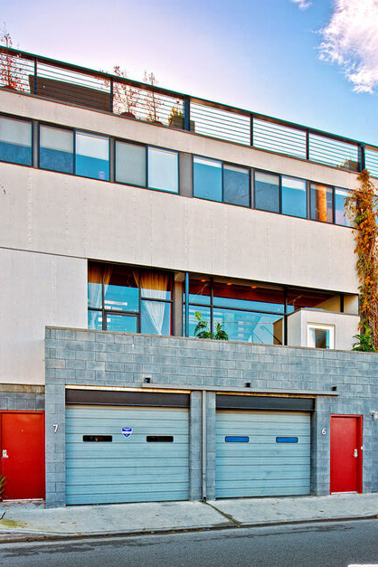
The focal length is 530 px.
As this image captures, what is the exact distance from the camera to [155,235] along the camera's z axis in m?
14.4

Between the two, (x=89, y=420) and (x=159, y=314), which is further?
(x=159, y=314)

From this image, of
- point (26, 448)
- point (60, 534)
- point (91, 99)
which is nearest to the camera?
point (60, 534)

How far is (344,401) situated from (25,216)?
10.1 metres

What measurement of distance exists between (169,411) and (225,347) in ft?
7.19

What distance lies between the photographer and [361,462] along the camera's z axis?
49.1 ft

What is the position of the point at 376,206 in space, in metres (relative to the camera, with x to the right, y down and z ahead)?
(6.45, -2.64, 18.02)

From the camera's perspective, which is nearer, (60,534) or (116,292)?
(60,534)

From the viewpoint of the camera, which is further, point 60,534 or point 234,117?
point 234,117

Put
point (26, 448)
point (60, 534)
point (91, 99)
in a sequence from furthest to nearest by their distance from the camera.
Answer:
point (91, 99), point (26, 448), point (60, 534)

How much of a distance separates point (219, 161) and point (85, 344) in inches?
270

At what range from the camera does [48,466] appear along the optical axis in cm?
1164

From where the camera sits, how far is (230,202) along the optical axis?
51.0ft

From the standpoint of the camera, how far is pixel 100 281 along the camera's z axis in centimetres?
1415

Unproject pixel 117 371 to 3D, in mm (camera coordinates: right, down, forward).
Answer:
(-1727, 2109, 12662)

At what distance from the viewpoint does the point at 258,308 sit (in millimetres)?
16514

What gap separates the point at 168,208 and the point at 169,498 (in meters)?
7.55

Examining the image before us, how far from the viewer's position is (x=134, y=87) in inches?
593

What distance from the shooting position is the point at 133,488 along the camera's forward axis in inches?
493

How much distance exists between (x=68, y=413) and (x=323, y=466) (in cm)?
710

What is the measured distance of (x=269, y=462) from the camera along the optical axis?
1393 centimetres

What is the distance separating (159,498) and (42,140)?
9.41 m

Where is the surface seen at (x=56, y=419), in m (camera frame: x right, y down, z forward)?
(-2.99, 3.07, 11.92)
